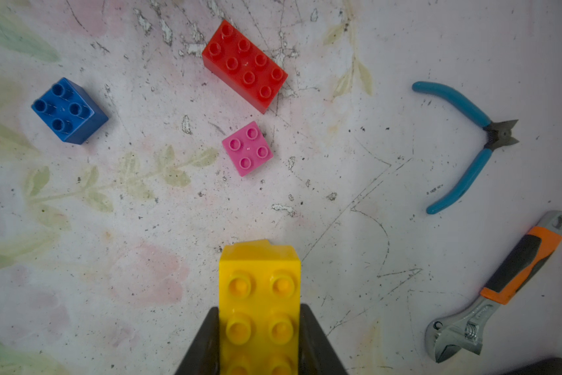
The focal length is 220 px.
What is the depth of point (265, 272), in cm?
8.4
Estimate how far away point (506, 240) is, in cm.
23.9
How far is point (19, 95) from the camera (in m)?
0.174
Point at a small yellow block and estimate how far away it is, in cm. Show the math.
Location: (259, 267)
Edges: (219, 316), (299, 317)
Apparent size = √((299 − 219)² + (317 − 316)²) = 80 px
True size ≈ 3.1 cm
Depth = focal length × true size / apparent size = 220 × 3.1 / 80 = 8.5 cm
